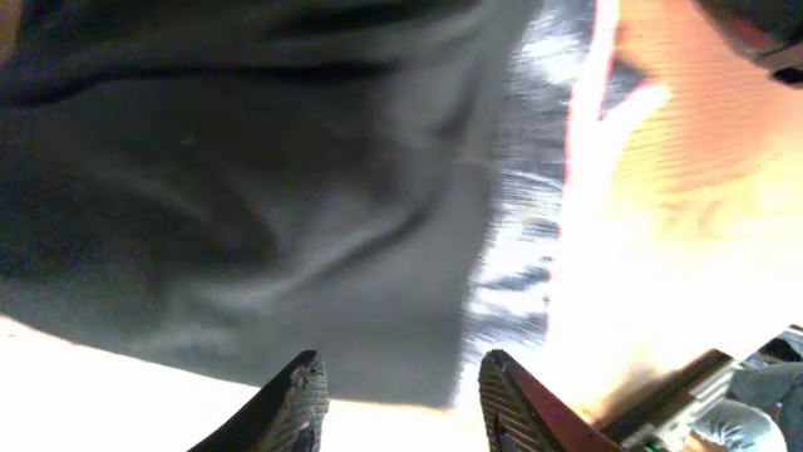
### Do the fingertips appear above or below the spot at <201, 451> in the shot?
In the shot, the fingertips are above the spot at <201, 451>.

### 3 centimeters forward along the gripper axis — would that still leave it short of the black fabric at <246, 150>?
yes

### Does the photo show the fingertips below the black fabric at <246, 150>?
Yes.

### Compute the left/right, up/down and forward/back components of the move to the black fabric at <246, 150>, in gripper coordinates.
Go 5.3 centimeters to the left, 3.4 centimeters up and 6.6 centimeters forward.

